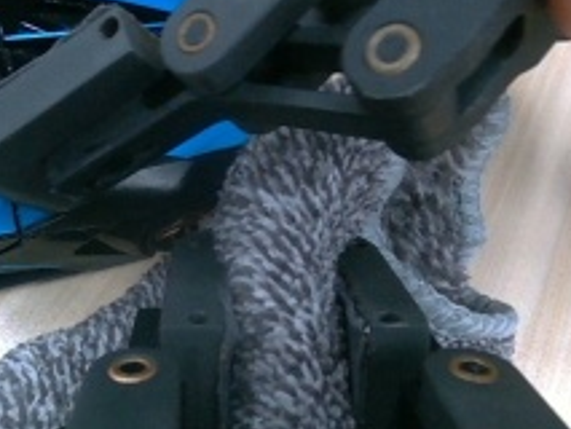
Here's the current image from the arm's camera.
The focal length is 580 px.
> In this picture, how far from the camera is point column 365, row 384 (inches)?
Approximately 2.5 inches.
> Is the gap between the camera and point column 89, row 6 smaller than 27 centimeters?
yes
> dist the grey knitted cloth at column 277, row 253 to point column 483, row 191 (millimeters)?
Looks like 105 millimeters.
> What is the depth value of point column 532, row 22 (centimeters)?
Around 6.0 centimeters.
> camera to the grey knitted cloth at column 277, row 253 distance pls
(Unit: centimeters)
Roughly 7.4 centimeters from the viewpoint.
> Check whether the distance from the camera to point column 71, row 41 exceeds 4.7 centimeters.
yes
